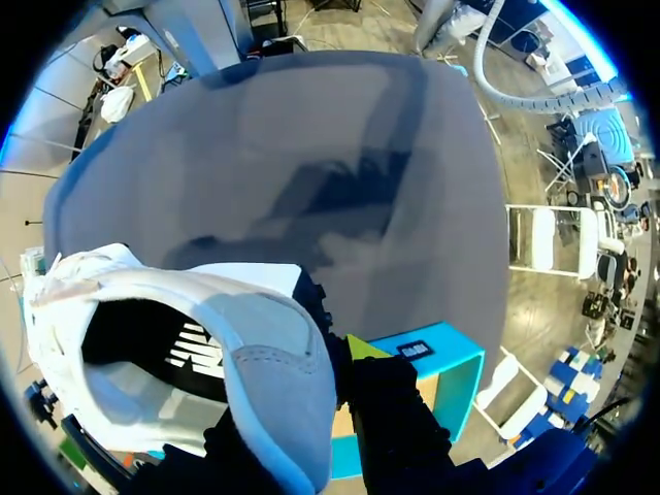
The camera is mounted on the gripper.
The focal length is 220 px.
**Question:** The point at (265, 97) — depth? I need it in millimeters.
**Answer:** 338

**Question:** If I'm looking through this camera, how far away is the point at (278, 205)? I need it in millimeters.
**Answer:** 362

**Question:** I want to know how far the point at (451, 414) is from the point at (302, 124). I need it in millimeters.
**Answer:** 704

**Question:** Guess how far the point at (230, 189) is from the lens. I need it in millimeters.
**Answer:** 351

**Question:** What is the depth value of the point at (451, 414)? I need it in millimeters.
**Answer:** 346

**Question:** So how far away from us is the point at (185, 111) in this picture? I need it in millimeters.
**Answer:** 321

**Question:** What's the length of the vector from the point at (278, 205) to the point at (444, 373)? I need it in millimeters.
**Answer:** 512

